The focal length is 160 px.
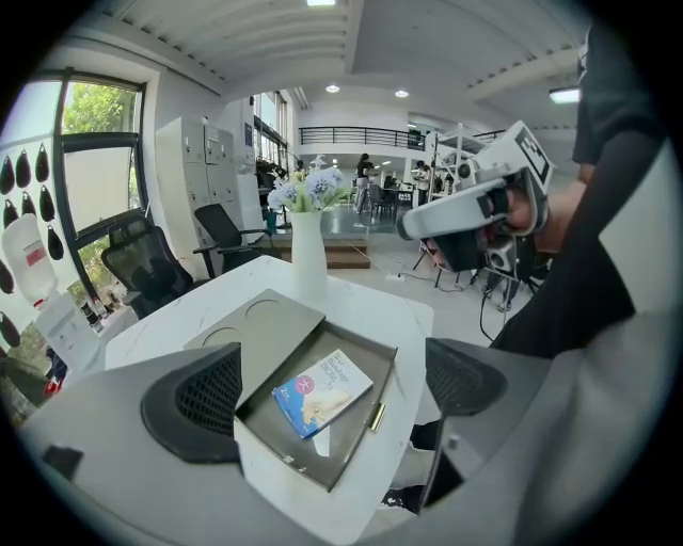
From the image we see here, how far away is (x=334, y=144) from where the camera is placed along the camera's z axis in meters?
3.63

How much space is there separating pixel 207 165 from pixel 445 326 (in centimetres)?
282.1

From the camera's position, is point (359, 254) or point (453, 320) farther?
point (359, 254)

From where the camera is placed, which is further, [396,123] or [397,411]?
[396,123]

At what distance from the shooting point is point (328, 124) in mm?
3387

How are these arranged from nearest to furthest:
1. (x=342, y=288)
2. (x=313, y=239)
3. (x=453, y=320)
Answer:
(x=313, y=239), (x=342, y=288), (x=453, y=320)

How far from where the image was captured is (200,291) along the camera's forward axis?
449 mm

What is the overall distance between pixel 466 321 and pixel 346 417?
164.5cm

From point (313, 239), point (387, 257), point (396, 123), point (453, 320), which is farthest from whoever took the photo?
point (396, 123)

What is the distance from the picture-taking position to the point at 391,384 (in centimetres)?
23.5

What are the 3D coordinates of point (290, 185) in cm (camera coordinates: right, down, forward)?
(-9.9, -17.3, 30.4)

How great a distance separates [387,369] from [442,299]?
5.506 ft

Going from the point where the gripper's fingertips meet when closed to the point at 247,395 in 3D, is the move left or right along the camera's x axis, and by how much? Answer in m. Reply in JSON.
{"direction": "left", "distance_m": 0.138}

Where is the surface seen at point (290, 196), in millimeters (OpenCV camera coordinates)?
(-98, -146, 304)

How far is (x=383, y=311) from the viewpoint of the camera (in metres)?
0.40

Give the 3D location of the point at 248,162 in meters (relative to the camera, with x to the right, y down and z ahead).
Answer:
(-1.780, -2.082, 2.573)

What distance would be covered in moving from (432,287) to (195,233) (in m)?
2.61

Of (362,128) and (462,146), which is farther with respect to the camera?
(362,128)

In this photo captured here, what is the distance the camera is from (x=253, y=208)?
2.26m

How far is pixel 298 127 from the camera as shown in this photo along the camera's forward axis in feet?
11.09

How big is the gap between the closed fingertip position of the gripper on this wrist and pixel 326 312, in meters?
0.30

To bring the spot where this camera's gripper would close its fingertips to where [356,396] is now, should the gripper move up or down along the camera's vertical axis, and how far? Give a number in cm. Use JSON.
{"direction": "down", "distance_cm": 13.8}

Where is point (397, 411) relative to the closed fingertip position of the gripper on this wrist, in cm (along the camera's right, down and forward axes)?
(8.4, 17.1, 8.4)

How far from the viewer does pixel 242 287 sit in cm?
48.7

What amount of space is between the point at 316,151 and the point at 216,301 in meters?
4.61

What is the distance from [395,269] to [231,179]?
8.068ft

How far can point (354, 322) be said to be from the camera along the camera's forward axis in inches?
14.48
